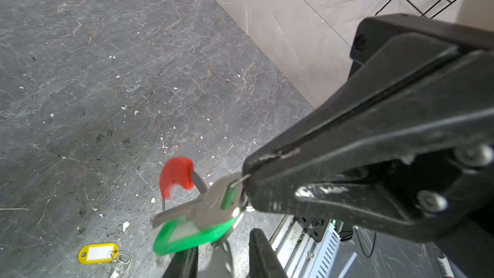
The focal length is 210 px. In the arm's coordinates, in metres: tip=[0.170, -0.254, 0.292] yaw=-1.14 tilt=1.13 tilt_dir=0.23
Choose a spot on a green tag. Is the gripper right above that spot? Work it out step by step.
Green tag: at (190, 234)
Where the gripper would land: (148, 274)
Offset right in the image ≈ -0.019 m, after correcting for the viewing angle (in raw pixels, the point is right of the landing spot)
Offset up in the image ≈ 0.002 m
Image right, in the arm's axes = (cos(yaw), sin(yaw)) = (cos(-1.14), sin(-1.14)) = (0.418, -0.909)
Image up, in the arm's axes = (-sin(yaw), cos(yaw)) = (0.909, 0.418)
Move = offset right × image right + offset up × image up = -0.019 × (0.418, -0.909) + 0.002 × (0.909, 0.418) = (-0.006, 0.018) m
Goal = tip + move = (0.170, -0.254) + (-0.006, 0.018) = (0.164, -0.236) m
Distance to move = √((-0.006)² + 0.018²) = 0.019 m
Lined up (within 0.02 m)? 0.019 < 0.02, so yes
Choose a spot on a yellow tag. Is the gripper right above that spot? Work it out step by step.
Yellow tag: at (97, 252)
Where the gripper would land: (148, 274)
Offset right in the image ≈ -0.074 m
Offset up in the image ≈ 0.024 m
Image right, in the arm's axes = (cos(yaw), sin(yaw)) = (cos(-1.14), sin(-1.14)) = (0.418, -0.909)
Image up, in the arm's axes = (-sin(yaw), cos(yaw)) = (0.909, 0.418)
Move = offset right × image right + offset up × image up = -0.074 × (0.418, -0.909) + 0.024 × (0.909, 0.418) = (-0.009, 0.077) m
Goal = tip + move = (0.170, -0.254) + (-0.009, 0.077) = (0.161, -0.177) m
Distance to move = √((-0.009)² + 0.077²) = 0.078 m
Lined up (within 0.02 m)? 0.078 ≥ 0.02, so no
